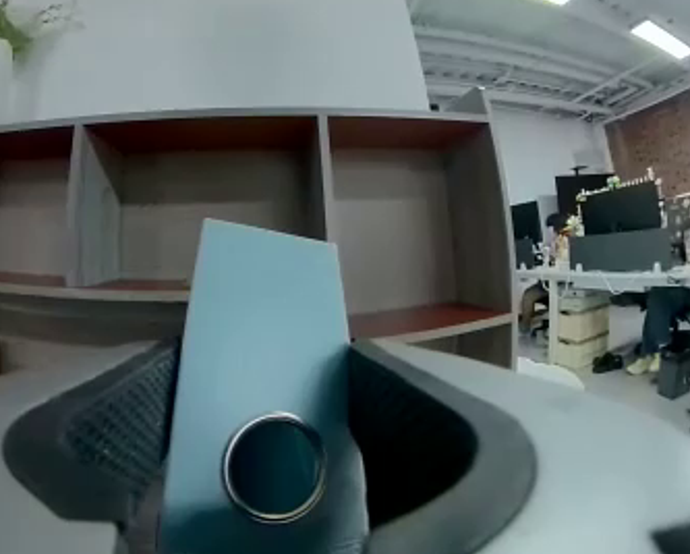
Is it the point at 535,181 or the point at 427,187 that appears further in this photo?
the point at 535,181

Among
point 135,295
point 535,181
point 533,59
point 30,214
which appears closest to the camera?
point 135,295

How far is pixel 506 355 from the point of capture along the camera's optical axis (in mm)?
459

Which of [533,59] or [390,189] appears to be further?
[533,59]

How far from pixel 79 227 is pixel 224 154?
0.812 ft

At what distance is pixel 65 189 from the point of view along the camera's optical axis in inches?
14.48

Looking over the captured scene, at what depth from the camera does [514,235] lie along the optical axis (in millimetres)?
3003

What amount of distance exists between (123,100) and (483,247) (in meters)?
0.647

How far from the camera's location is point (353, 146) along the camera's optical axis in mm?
478

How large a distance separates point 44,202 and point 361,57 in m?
0.637

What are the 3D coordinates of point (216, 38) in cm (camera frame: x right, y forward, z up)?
(-21.7, 41.9, 42.3)

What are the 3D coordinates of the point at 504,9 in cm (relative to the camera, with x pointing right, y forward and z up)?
(150.6, 199.3, 210.0)

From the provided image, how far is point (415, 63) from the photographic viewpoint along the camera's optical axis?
53.2 cm

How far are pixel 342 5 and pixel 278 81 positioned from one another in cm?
23.6

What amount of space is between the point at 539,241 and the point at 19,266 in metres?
3.263

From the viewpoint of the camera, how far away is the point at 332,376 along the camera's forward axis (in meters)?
0.118

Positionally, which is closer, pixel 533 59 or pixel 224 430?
pixel 224 430

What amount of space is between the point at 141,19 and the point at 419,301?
73.5 centimetres

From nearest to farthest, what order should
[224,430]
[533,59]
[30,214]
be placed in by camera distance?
[224,430] < [30,214] < [533,59]

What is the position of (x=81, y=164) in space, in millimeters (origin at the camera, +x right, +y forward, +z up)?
(-314, 274, 121)

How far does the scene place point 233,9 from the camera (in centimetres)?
42.0

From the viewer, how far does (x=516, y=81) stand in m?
3.221

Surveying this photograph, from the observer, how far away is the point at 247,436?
10.6 cm
